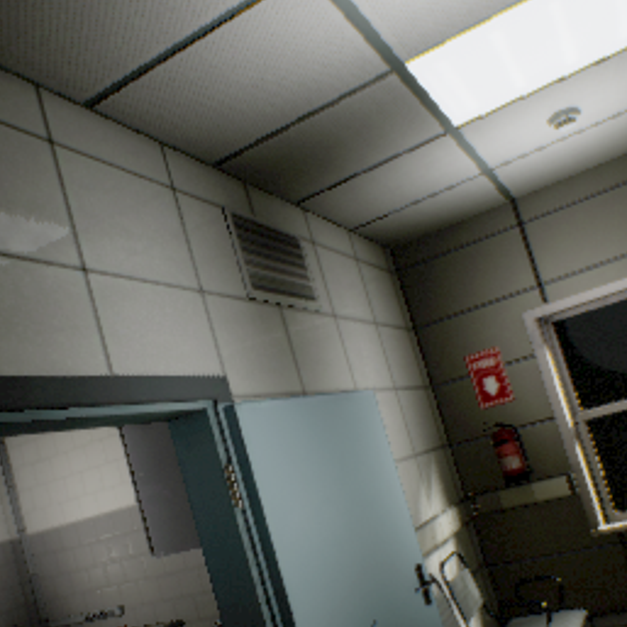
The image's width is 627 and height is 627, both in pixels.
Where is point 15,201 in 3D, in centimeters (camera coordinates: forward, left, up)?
(251, 98, 36)

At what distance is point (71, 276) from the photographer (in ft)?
8.64

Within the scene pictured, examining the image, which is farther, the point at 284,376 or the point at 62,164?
the point at 284,376

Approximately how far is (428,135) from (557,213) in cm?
214

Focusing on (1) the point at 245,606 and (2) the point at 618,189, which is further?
(2) the point at 618,189

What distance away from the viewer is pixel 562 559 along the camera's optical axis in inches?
239

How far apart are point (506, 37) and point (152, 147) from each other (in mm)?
1611

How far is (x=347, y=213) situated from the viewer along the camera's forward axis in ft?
17.8

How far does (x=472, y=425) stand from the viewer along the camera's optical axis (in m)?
6.40

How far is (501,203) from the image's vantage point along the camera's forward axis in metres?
6.42

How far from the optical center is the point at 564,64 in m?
4.24

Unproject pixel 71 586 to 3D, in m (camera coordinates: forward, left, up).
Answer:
(7.78, 2.60, -2.93)

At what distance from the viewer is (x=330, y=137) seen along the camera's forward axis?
4.14 meters

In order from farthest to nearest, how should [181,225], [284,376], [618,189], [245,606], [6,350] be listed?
1. [618,189]
2. [284,376]
3. [181,225]
4. [245,606]
5. [6,350]

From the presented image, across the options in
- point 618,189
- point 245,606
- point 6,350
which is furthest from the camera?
point 618,189

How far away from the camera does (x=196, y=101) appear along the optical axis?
333 cm

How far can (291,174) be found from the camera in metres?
4.44

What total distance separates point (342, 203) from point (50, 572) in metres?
5.35

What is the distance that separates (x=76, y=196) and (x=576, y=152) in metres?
3.94

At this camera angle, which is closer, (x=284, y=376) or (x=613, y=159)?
(x=284, y=376)

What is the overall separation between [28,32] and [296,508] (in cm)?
207

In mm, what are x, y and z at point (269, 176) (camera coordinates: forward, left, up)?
(4369, 268, 711)

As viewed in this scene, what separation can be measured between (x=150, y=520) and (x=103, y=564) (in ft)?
15.4
